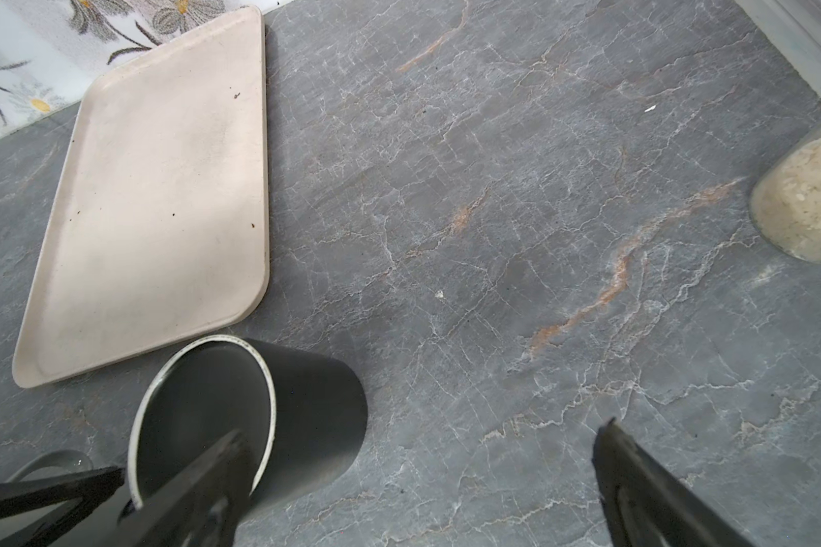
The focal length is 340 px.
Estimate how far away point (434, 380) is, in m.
0.231
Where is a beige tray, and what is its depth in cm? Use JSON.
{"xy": [153, 266], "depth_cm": 32.9}
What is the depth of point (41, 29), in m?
0.446
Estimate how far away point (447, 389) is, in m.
0.226
